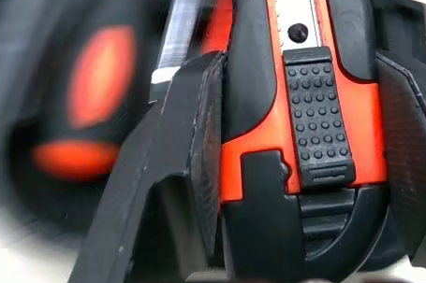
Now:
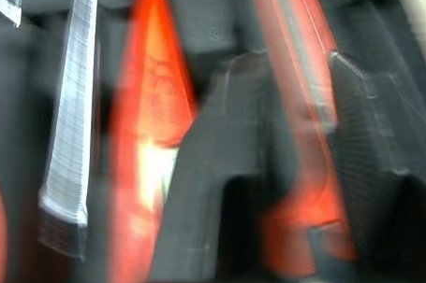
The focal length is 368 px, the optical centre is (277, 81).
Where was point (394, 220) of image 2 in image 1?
on the gripper
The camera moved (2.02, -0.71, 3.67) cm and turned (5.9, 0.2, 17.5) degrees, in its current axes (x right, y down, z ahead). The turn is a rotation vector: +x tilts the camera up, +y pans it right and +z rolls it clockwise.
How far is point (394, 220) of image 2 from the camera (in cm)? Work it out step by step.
Match in image 1: it moves with the camera, so can't triangulate
Depth ≈ 6.2 cm
